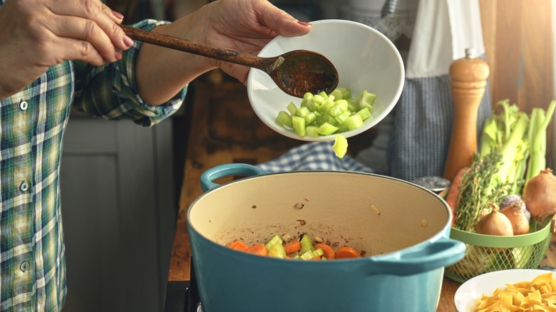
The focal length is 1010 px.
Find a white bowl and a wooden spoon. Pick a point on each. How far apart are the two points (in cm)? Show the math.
White bowl: at (351, 65), depth ≈ 113.4 cm
Wooden spoon: at (279, 68), depth ≈ 109.0 cm
Difference in the image plane ≈ 8.1 cm
Depth difference = 113.4 - 109.0 = 4.4 cm
Straight-line distance = √(difference in the image plane² + depth difference²) = √(8.1² + 4.4²) = 9.2 cm
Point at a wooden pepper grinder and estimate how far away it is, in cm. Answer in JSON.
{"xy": [465, 109], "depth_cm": 137.0}
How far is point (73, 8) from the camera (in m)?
0.98
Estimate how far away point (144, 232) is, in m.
1.83
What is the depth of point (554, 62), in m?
1.46
